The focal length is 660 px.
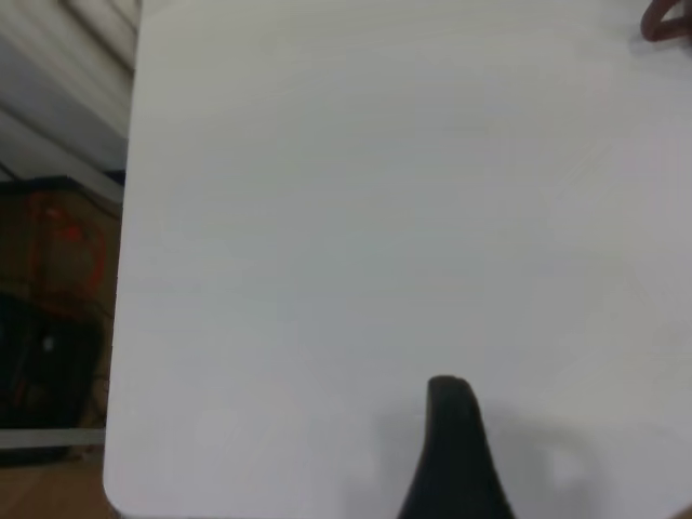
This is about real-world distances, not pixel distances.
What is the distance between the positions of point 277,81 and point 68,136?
20.70 inches

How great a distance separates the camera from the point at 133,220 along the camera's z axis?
0.562 metres

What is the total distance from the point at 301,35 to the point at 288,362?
27.6cm

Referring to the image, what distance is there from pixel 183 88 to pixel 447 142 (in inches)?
9.30

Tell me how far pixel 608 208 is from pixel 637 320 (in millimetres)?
82

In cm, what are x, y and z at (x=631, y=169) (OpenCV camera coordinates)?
(19.9, -7.0, 47.8)

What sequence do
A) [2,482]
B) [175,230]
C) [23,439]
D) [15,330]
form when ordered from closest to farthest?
[175,230] < [23,439] < [15,330] < [2,482]

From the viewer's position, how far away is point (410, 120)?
1.717 ft

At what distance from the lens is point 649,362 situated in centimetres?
45.0

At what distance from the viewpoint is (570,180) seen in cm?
48.6

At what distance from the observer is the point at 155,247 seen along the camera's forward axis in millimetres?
551

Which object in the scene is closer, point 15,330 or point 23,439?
point 23,439

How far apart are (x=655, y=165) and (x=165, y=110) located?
0.395m

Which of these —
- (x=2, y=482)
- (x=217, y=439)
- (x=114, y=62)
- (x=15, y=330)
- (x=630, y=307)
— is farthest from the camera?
(x=2, y=482)

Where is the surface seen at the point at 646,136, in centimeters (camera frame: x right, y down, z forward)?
(21.0, -9.4, 48.1)

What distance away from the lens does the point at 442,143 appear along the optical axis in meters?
0.513

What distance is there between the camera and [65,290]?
4.970 feet

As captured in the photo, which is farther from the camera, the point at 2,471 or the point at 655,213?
the point at 2,471

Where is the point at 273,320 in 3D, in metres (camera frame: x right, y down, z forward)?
(-0.063, 0.041, 0.515)

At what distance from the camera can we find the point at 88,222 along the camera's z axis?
1.540 meters

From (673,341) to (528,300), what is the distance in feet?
0.318

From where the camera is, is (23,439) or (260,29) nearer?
(260,29)

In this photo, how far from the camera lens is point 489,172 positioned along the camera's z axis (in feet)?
1.642
